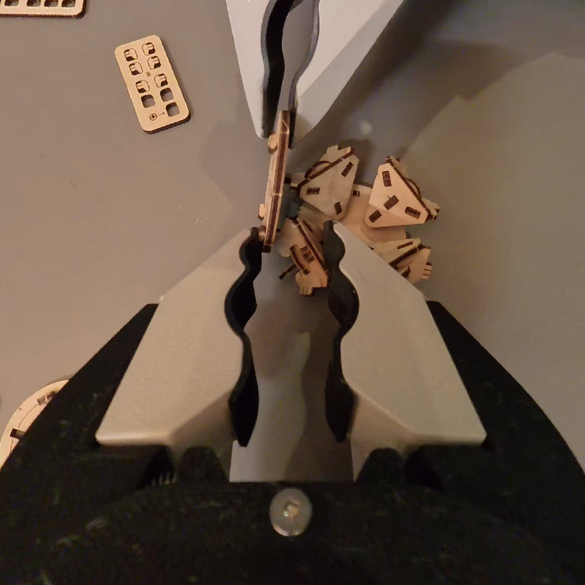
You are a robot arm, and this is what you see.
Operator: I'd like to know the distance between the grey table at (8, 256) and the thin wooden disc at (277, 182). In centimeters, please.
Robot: about 13.1 cm
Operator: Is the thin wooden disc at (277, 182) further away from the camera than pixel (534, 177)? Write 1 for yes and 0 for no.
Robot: 0
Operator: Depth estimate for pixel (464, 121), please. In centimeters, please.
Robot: about 18.1 cm
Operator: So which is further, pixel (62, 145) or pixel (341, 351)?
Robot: pixel (62, 145)
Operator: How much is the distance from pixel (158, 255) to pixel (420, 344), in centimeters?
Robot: about 12.8 cm
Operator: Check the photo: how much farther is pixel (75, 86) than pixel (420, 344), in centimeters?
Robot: about 9.7 cm
